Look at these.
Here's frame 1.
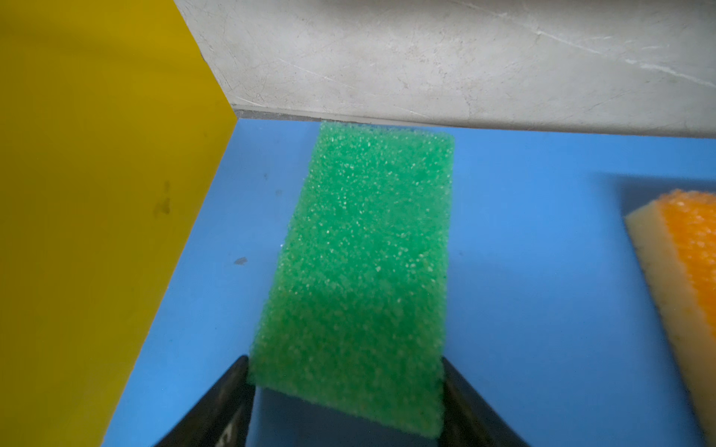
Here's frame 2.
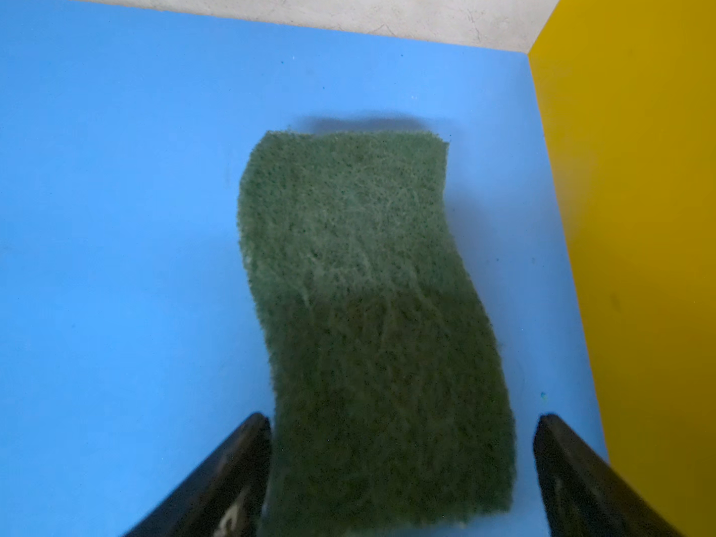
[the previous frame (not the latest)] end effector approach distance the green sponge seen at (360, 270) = 0.8 in.
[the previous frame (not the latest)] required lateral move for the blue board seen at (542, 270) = Right.
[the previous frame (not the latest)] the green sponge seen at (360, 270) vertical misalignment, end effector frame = 1.0 in up.
